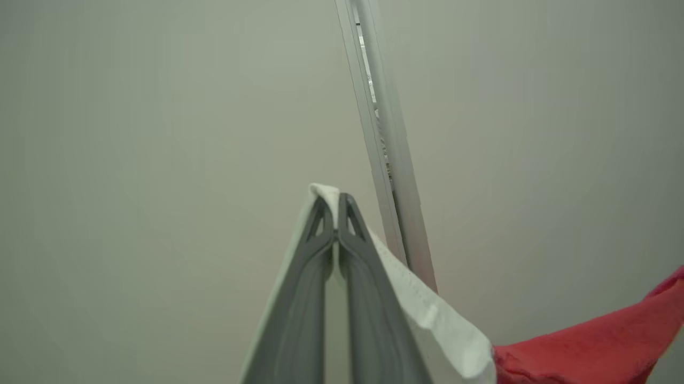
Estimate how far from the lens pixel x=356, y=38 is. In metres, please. 0.433 metres.
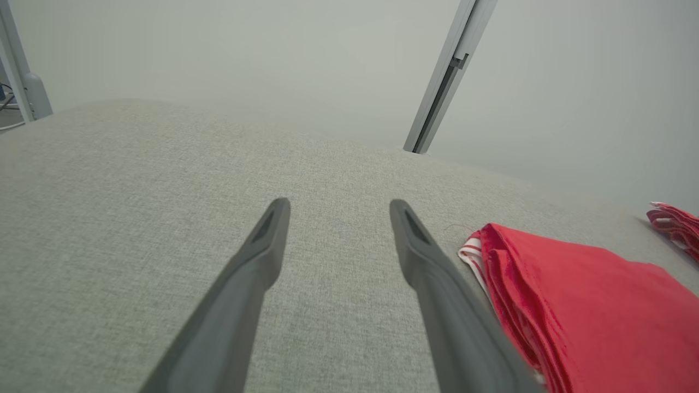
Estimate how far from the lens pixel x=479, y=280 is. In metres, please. 0.212 metres.
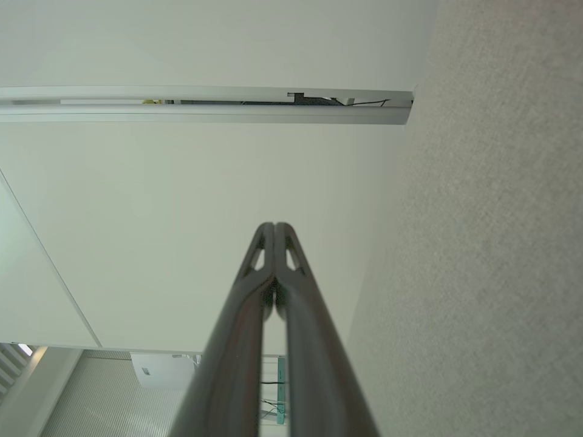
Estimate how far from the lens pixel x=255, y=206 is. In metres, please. 0.795 metres.
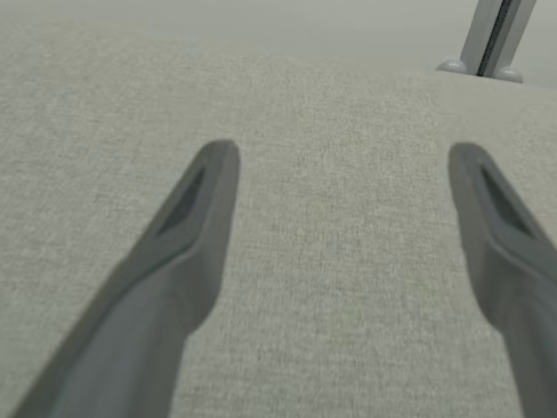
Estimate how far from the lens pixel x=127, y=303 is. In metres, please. 0.077 metres.
